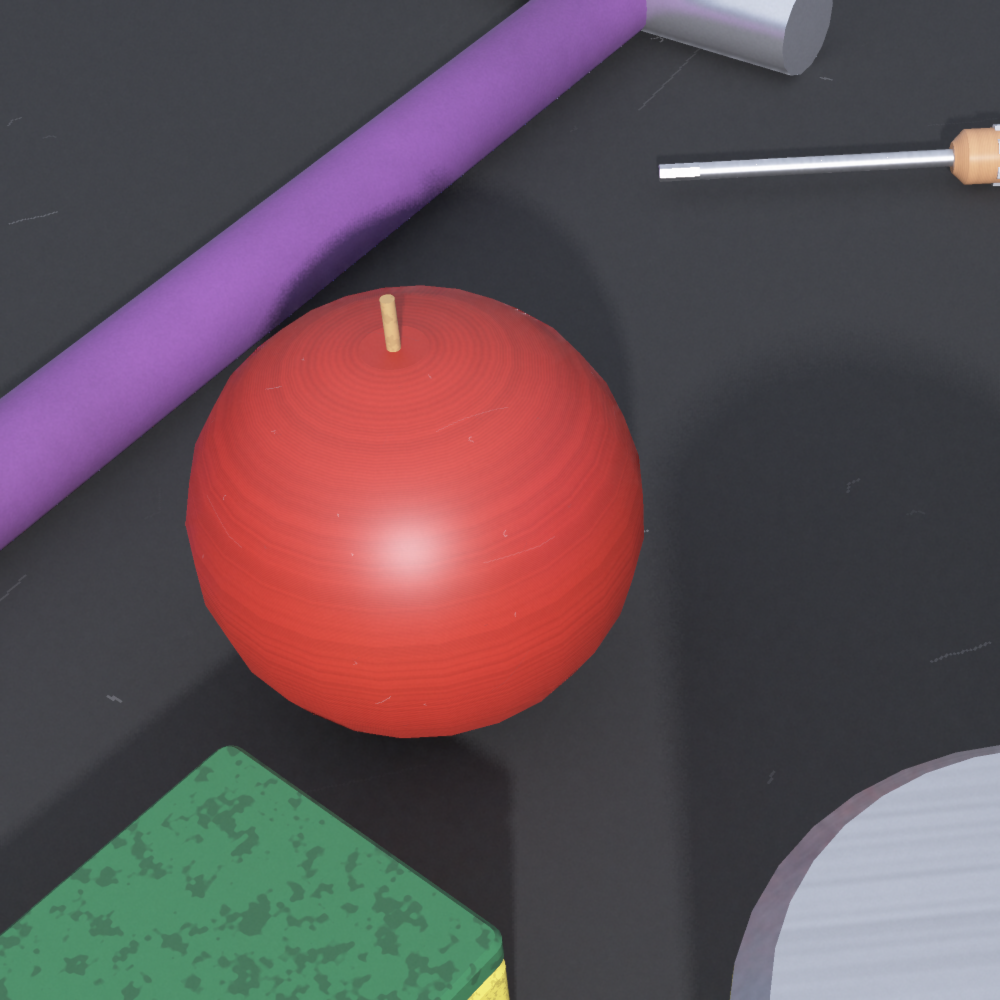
Looking at this photo, is the spot at (431, 76) or the spot at (279, 341) farther from where the picture was taken? -> spot at (431, 76)
Looking at this photo, is the spot at (97, 848) or the spot at (831, 371) farther from where the picture was taken? -> spot at (831, 371)
From the spot at (831, 371), how far is the spot at (238, 562) in cm? Digits only. -> 16.4
What distance separates the spot at (343, 584) from the camera in cm? Digits only. -> 30.4
How long would a straight line from the spot at (417, 773) to the spot at (97, 848) be in cm? Digits only. -> 5.9
Give me the range from the camera to the spot at (238, 562). Report lengths in cm. Digits only. -> 31.3
